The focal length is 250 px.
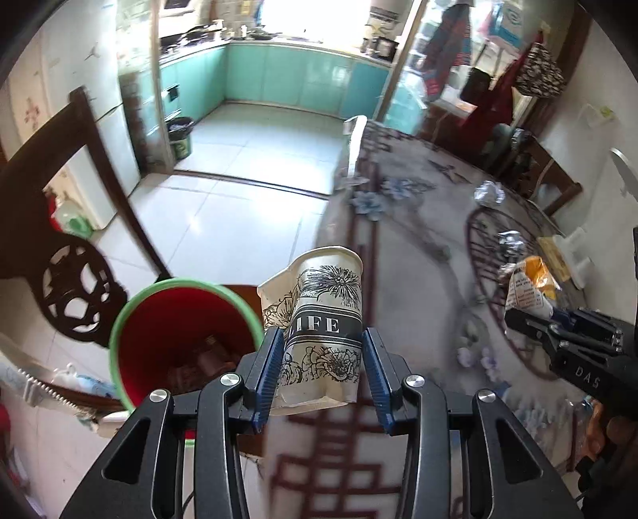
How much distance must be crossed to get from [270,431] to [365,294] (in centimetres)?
18.6

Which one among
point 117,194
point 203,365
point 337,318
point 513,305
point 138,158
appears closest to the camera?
point 337,318

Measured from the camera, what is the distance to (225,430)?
0.180 ft

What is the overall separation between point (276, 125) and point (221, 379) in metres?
2.305

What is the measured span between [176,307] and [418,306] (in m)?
0.367

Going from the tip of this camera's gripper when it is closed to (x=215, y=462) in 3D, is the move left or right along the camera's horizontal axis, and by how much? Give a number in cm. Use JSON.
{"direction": "left", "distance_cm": 2.6}

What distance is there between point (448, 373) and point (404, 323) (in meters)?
0.086

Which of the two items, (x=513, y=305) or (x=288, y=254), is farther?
(x=288, y=254)

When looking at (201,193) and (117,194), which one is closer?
(117,194)

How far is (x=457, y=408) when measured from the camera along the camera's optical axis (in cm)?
6.4

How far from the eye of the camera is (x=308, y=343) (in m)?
0.108

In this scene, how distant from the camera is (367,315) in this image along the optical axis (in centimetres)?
27.2

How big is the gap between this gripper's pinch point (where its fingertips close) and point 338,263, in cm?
4.0

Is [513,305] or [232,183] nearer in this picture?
[513,305]

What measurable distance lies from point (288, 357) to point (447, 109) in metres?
1.248

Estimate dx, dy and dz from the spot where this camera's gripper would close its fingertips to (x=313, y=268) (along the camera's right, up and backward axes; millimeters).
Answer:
(-3, 35, 1)

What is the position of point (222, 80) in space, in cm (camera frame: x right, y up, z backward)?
(-99.3, 194.2, -181.7)

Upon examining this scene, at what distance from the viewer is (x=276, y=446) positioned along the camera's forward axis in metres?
0.189

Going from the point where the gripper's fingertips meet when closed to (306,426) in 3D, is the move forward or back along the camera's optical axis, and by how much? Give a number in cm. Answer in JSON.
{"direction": "forward", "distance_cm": 6.7}

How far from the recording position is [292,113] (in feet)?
6.968

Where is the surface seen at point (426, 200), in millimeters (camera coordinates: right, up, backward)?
(203, 132, -424)

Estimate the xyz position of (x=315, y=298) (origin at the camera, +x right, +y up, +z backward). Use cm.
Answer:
(-0.2, -1.4, -12.0)

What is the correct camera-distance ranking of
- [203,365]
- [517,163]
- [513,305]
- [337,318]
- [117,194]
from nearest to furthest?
[337,318], [513,305], [117,194], [203,365], [517,163]

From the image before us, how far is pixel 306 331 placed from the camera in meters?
0.111

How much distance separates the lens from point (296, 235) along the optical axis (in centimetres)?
127.2

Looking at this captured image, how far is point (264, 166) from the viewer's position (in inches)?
61.12

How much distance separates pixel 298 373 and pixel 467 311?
298 mm
